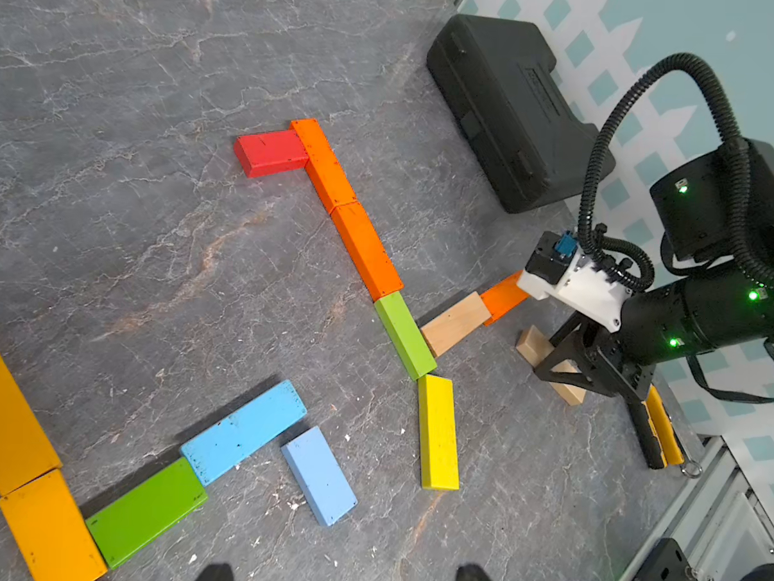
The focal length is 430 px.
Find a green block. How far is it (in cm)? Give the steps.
Pixel: (162, 500)
Endpoints: (132, 490), (161, 533)
Apparent size = sqrt((161 - 132)^2 + (533 - 490)^2) = 52 px
Actual size: about 2.9 cm
Depth = focal length * actual size / apparent size = 430 * 2.9 / 52 = 24.0 cm
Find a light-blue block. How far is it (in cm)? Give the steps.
Pixel: (222, 446)
Endpoints: (192, 467), (298, 396)
Apparent size = sqrt((298 - 192)^2 + (467 - 396)^2) = 128 px
Actual size: about 8.4 cm
Depth = focal length * actual size / apparent size = 430 * 8.4 / 128 = 28.2 cm
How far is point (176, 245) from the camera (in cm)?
32.7
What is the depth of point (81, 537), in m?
0.231
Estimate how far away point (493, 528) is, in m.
0.370
